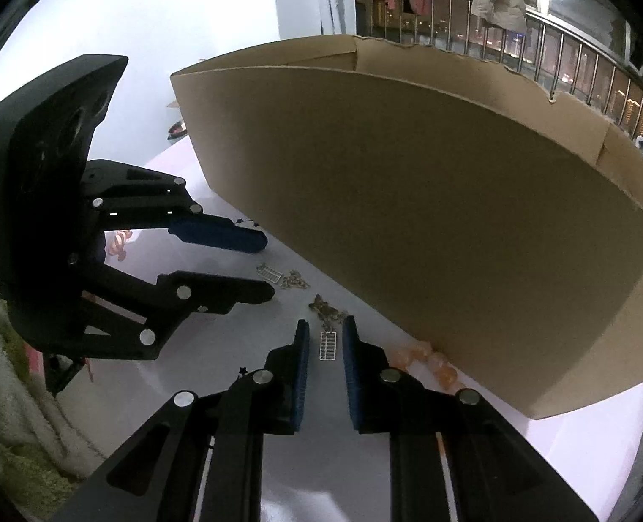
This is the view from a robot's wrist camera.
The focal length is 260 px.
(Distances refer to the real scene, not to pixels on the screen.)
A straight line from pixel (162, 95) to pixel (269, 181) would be 148 cm long.
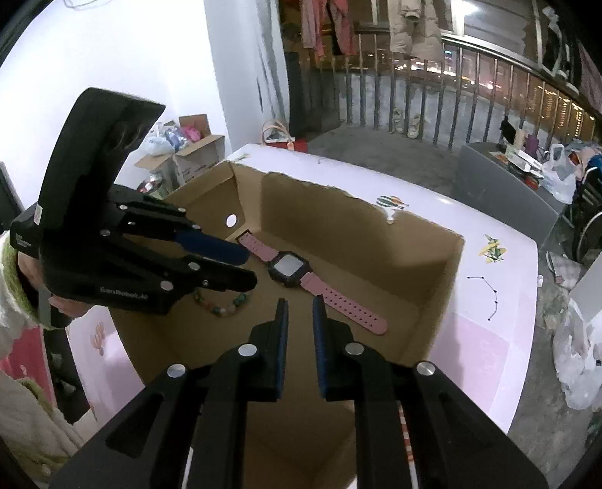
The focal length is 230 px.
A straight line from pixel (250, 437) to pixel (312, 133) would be 213 cm long.
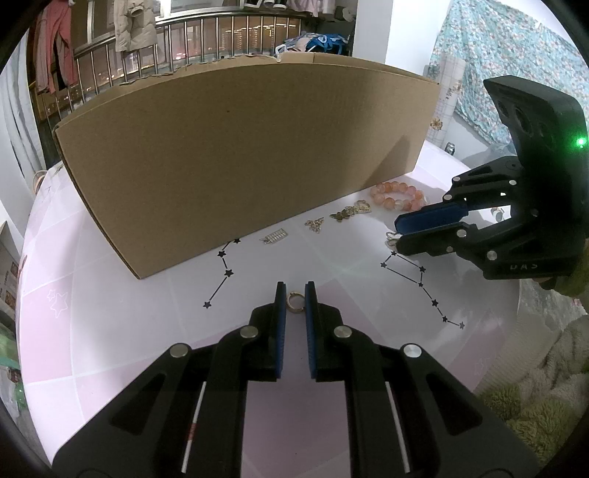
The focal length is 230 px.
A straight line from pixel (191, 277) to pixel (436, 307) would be 17 cm long.
